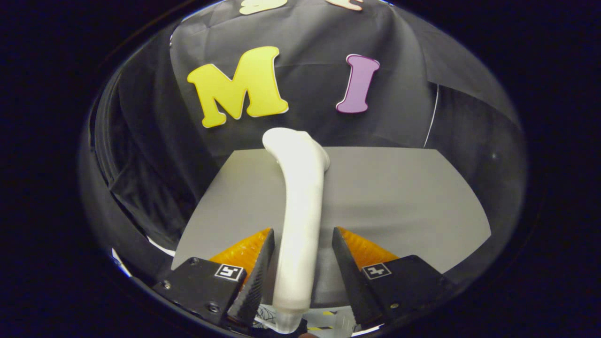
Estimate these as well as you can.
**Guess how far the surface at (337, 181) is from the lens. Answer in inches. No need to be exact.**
9 in

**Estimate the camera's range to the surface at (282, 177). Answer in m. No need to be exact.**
0.23 m

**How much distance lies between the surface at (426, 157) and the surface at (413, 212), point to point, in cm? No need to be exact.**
20 cm

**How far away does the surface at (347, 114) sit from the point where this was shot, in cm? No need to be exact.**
60 cm

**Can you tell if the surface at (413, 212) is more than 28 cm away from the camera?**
Nope

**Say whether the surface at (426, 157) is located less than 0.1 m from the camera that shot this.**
Nope

